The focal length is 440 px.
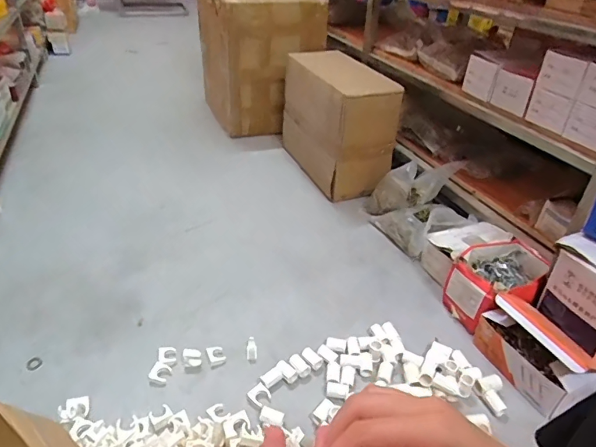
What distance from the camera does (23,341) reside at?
82.7 centimetres

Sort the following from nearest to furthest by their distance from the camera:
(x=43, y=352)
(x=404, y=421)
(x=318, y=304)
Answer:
(x=404, y=421), (x=43, y=352), (x=318, y=304)

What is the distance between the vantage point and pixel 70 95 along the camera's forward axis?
1.84 meters

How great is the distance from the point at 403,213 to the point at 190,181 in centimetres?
63.3

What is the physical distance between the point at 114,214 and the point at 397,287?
77.8 cm

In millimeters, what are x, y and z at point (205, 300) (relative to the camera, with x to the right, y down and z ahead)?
(-203, 169, 956)

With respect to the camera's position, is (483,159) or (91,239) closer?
(91,239)

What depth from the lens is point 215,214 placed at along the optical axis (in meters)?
1.20

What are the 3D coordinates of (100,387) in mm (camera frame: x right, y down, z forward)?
(-338, 282, 746)

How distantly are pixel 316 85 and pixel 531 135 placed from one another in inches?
23.87

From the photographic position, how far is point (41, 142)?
4.879 ft

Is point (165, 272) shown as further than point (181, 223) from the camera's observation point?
No

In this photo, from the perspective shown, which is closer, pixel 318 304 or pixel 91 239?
pixel 318 304

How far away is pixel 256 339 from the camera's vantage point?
0.86 meters

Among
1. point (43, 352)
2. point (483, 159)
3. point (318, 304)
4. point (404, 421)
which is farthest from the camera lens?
point (483, 159)

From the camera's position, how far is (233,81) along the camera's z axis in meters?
1.47

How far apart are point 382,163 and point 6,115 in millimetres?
1148

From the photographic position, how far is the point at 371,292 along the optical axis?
3.317ft

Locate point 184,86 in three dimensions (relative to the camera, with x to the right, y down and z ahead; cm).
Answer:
(-50.3, -60.9, 193.2)

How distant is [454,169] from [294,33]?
2.252 ft

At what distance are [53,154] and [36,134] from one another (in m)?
0.17

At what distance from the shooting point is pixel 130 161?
1455 mm

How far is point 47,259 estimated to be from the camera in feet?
3.37
